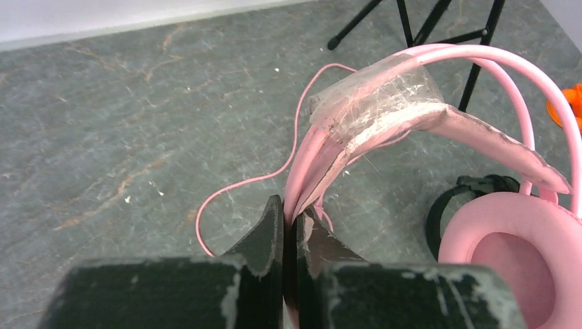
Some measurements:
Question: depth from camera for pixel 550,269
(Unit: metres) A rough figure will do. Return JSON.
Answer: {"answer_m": 0.17}

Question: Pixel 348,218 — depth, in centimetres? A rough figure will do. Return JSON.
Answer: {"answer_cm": 45}

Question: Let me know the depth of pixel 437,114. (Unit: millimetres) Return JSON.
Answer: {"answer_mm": 120}

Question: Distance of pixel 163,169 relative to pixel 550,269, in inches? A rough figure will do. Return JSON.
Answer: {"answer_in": 18}

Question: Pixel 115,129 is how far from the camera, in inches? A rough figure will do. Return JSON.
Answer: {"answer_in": 18}

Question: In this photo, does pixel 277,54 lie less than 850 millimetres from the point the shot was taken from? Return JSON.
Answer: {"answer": true}

